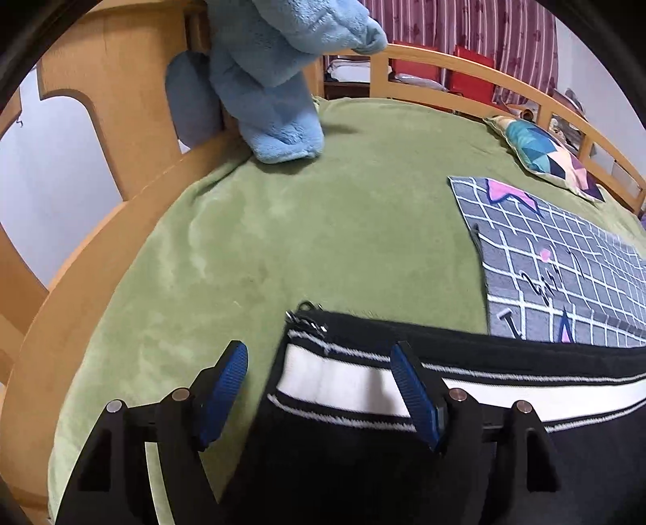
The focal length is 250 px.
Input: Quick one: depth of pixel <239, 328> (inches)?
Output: ~6.9 in.
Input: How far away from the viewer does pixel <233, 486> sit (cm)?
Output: ~9.9 cm.
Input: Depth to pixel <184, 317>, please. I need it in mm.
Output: ~178 mm.
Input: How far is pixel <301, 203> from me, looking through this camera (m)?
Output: ~0.281 m.
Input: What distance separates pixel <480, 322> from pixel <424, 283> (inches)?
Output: ~2.4 in.
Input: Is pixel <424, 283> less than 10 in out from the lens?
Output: Yes.
